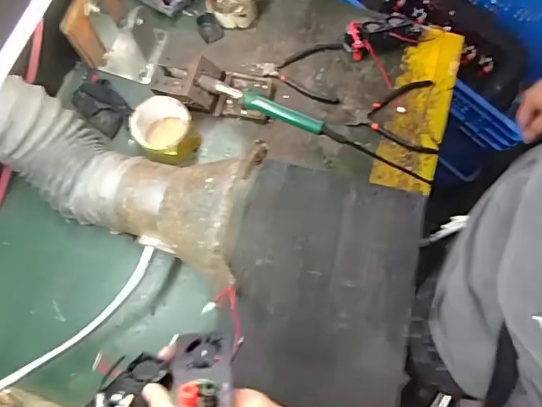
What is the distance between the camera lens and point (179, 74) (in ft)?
2.084

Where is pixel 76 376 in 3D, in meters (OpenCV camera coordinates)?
(-0.257, 0.227, 0.601)

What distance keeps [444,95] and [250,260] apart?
1.361ft

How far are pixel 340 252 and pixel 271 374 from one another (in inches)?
7.54

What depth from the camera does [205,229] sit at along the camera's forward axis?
1.612 ft

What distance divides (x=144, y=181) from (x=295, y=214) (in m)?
0.224

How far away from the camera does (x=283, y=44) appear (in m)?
0.720

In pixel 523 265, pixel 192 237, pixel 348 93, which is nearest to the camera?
pixel 523 265

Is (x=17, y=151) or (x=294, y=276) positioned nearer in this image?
(x=17, y=151)

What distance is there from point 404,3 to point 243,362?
2.710 feet

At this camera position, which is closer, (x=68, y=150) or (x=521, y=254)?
(x=521, y=254)

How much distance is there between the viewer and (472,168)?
1092 mm

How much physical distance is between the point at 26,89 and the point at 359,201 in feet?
1.563

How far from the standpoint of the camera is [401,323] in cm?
60.9

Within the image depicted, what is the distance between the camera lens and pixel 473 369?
48.1 centimetres

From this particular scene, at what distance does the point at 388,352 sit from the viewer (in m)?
0.594

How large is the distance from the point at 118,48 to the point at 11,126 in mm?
256

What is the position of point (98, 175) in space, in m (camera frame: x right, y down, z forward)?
(-0.220, -0.038, 0.557)

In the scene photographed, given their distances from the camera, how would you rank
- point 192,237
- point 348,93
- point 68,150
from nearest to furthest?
1. point 192,237
2. point 68,150
3. point 348,93

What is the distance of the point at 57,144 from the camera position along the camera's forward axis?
555mm

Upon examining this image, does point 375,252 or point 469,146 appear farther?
point 469,146

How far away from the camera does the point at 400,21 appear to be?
690mm

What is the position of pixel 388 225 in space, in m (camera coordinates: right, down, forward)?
(0.176, 0.031, 0.647)
